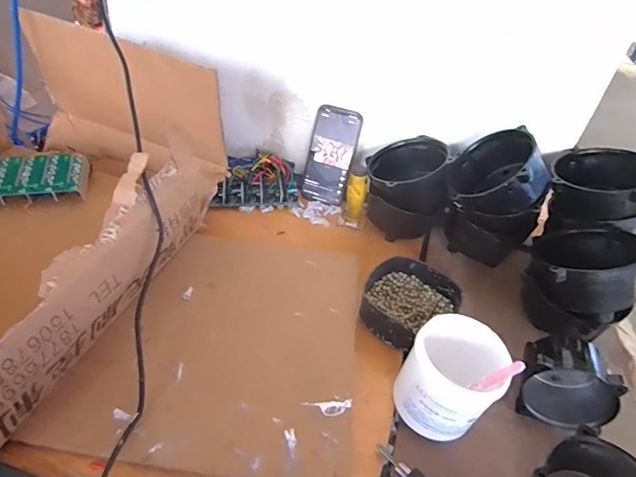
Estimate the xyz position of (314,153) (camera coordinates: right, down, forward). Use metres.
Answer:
(-0.006, -0.150, 0.774)

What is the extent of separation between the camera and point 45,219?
604mm

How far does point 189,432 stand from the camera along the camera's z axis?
447 mm

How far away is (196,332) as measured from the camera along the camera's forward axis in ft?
1.768

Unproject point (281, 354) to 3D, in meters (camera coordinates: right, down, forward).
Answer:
(-0.044, 0.139, 0.523)

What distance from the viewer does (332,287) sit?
0.611 meters

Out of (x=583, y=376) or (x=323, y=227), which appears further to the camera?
(x=323, y=227)

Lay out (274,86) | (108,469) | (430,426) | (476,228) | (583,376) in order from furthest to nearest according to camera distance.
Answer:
(274,86) > (476,228) > (583,376) > (430,426) > (108,469)

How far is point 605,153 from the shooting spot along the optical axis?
66.6cm

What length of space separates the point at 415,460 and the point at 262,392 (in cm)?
17.8

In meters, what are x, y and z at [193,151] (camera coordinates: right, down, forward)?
(-0.183, -0.129, 0.644)

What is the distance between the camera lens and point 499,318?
635mm

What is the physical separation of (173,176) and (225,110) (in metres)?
0.320

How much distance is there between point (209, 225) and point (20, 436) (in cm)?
36.2

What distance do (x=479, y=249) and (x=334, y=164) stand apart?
28.0cm

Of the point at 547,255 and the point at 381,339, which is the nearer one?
the point at 381,339

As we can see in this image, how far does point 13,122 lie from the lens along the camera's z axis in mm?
723

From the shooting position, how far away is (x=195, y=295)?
23.01 inches

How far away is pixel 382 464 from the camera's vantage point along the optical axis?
1.498 ft

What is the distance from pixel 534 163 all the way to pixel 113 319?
0.575 m

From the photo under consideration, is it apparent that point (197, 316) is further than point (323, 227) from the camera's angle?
No

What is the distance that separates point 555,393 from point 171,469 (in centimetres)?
45.3

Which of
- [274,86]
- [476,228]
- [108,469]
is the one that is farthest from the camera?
[274,86]
